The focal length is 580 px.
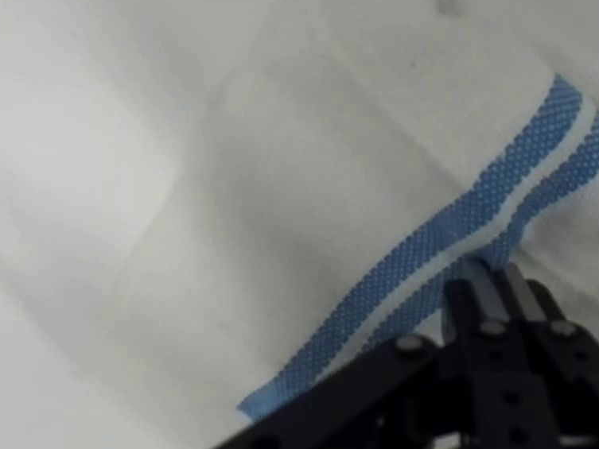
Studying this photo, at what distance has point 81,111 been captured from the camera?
191 mm

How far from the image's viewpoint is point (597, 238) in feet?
0.508

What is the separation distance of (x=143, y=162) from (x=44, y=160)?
0.103 ft

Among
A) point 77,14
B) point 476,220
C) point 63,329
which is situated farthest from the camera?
point 63,329

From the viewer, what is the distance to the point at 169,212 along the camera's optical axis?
0.637 ft

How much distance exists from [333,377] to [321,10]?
0.101m

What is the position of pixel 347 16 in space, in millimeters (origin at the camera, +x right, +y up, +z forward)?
(13, 56, 159)

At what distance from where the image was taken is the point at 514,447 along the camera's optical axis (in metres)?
0.082

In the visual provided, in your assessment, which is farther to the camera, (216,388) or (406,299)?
(216,388)

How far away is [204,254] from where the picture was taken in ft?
0.624

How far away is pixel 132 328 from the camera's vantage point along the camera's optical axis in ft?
0.692

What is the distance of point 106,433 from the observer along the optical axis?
0.239 meters

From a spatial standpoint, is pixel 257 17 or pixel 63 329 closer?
pixel 257 17

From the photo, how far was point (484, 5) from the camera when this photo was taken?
15.5 centimetres

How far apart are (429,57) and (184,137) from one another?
0.260 ft

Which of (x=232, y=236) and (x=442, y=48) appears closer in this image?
(x=442, y=48)

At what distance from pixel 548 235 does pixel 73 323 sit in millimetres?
166

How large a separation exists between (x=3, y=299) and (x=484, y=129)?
17.5 centimetres

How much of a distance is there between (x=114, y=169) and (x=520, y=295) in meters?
0.131

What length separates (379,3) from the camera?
158 mm

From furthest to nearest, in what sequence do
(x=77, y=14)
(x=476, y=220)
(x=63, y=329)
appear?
(x=63, y=329)
(x=77, y=14)
(x=476, y=220)

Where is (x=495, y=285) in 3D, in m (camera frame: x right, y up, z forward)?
(0.053, -0.016, 0.151)

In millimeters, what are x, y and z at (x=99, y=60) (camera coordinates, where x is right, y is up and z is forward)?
(-58, 48, 184)
